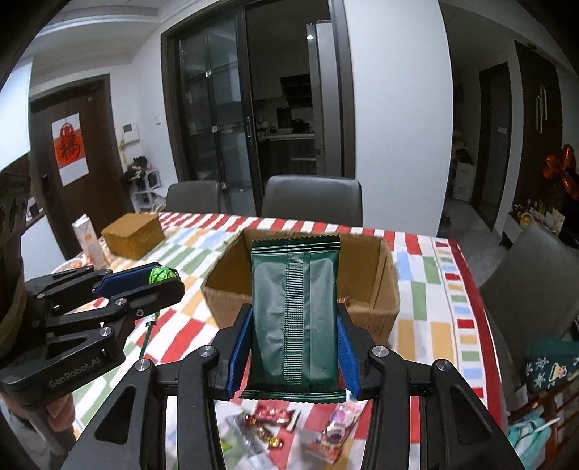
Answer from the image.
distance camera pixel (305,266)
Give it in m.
0.12 m

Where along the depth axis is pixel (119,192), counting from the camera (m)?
1.72 m

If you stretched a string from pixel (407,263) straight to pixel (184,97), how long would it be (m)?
2.10 m

